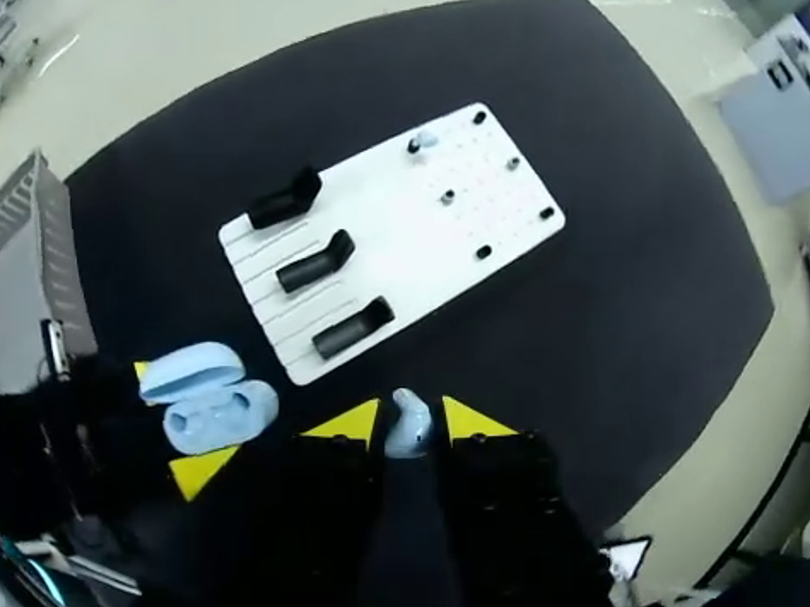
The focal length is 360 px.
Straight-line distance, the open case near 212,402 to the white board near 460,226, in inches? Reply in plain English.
A straight line from the open case near 212,402 to the white board near 460,226 would be 10.0in long.

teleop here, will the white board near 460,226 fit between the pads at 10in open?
yes

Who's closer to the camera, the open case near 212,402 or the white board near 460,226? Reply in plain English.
Of the open case near 212,402 and the white board near 460,226, the camera is closer to the open case.

